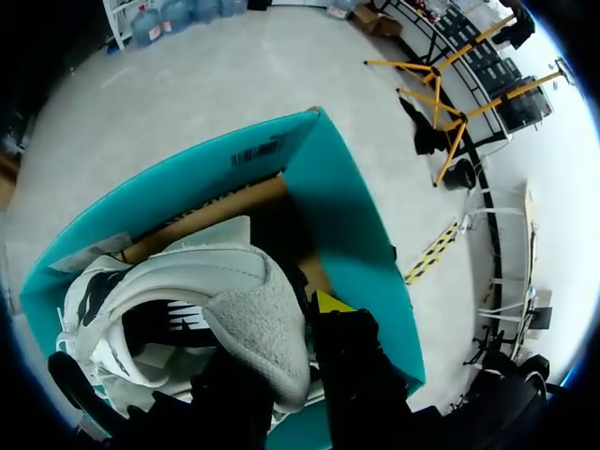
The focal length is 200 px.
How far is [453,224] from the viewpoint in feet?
4.81

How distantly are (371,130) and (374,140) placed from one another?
7.8 cm

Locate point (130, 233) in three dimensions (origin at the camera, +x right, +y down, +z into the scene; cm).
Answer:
(-17.9, 1.3, 15.0)

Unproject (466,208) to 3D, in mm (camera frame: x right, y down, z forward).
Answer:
(1736, -133, 1561)

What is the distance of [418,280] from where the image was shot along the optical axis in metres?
1.29

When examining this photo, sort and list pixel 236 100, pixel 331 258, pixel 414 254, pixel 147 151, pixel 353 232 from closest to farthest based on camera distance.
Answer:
pixel 353 232 < pixel 331 258 < pixel 147 151 < pixel 236 100 < pixel 414 254

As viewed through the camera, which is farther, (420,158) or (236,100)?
(420,158)

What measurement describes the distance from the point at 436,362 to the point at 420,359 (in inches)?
88.09

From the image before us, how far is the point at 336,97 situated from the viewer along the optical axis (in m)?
1.22

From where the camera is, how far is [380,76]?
1.40 metres

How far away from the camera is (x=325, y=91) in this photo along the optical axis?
1207 millimetres

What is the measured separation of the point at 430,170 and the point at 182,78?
2.10 m

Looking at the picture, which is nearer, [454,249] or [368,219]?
[368,219]

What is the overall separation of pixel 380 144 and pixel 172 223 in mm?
1410

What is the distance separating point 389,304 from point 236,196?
0.684 feet

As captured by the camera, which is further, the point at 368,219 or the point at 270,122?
the point at 368,219

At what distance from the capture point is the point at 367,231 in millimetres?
136

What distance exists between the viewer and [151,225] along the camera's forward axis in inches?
6.76

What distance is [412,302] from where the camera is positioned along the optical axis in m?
1.26

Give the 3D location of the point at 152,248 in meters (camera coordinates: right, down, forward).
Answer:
(-0.195, 0.036, 0.204)

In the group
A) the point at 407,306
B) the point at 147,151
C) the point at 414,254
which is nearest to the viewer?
the point at 407,306

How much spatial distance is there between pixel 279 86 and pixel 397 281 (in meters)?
1.39

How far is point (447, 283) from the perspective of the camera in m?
1.39
